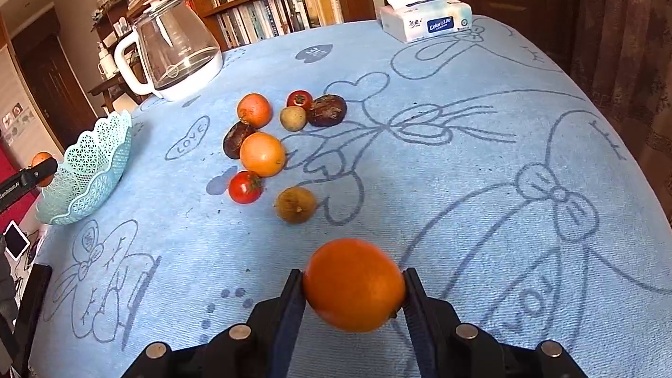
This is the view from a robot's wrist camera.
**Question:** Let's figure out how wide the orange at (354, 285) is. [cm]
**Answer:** Roughly 4cm

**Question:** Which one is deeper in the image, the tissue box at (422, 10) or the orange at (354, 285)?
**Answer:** The tissue box

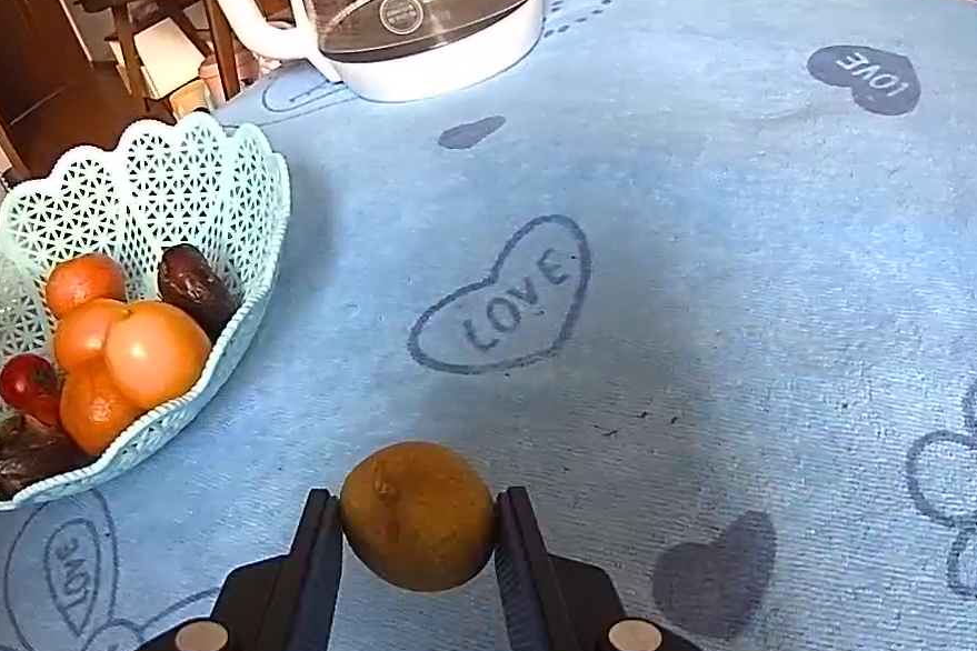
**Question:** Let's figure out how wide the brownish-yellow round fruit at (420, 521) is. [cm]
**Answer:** Roughly 3cm

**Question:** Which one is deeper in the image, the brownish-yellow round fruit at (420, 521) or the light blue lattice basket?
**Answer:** The light blue lattice basket

